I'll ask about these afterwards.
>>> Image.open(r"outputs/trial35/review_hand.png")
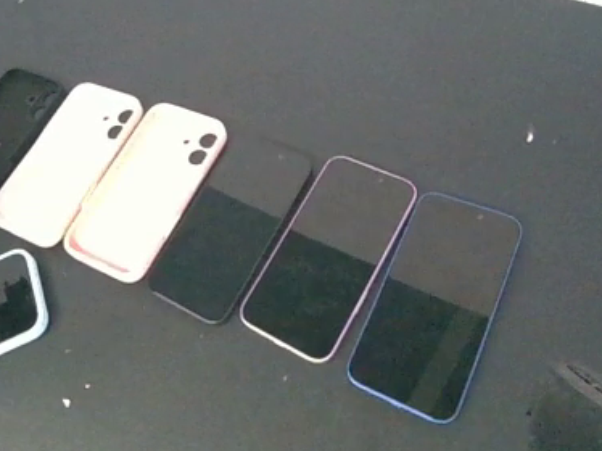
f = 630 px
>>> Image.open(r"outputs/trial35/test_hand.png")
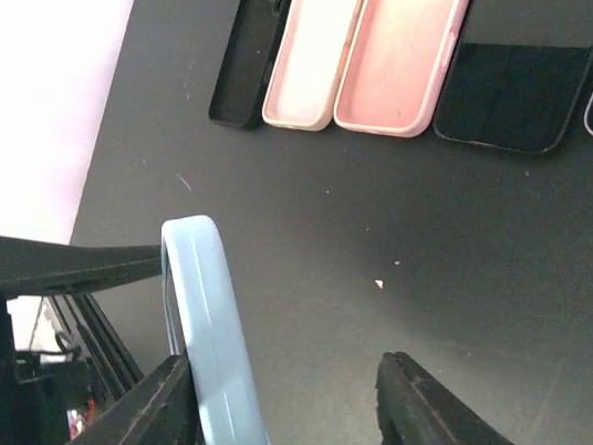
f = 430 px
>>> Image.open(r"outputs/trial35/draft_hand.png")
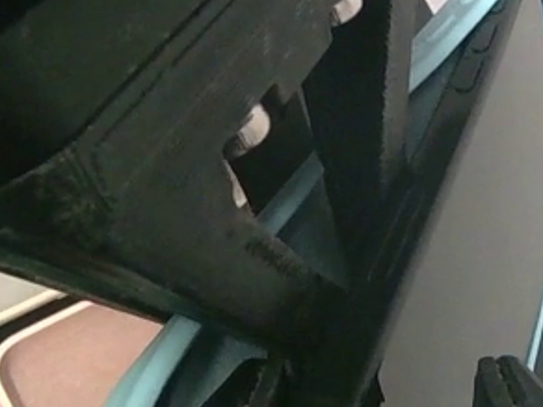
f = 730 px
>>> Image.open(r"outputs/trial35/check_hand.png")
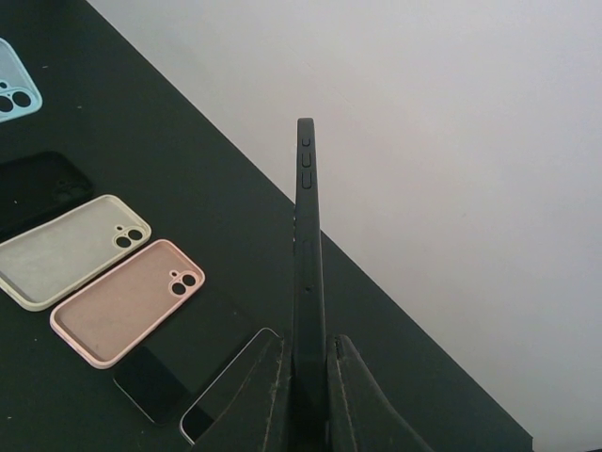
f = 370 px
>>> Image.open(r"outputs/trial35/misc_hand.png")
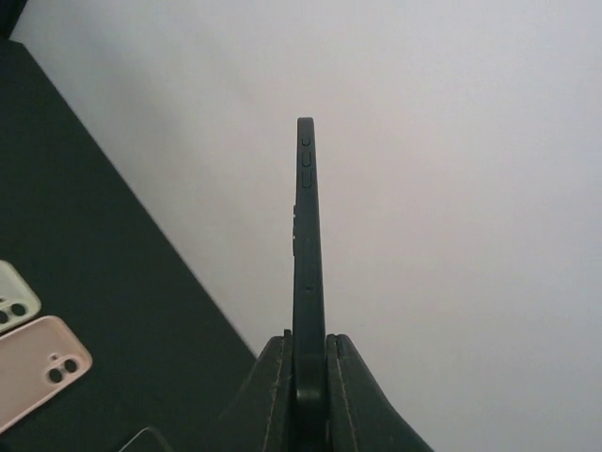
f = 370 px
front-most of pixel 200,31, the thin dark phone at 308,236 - The thin dark phone at 308,236.
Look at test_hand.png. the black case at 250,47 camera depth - 40.8 centimeters.
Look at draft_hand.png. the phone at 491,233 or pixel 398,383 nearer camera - Pixel 398,383.
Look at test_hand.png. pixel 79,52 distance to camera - 66.6 centimeters.
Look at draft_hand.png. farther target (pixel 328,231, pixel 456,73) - Pixel 456,73.
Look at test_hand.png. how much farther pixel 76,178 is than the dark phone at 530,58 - 50.6 centimeters.
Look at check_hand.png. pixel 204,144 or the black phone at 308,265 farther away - Pixel 204,144.
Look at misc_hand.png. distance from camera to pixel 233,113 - 54.3 centimeters.
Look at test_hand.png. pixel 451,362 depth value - 23.8 centimeters.
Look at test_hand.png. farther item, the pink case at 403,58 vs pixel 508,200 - The pink case at 403,58.
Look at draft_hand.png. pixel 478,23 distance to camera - 14.5 centimeters.
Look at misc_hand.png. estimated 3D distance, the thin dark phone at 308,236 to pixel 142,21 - 61.4 centimeters.
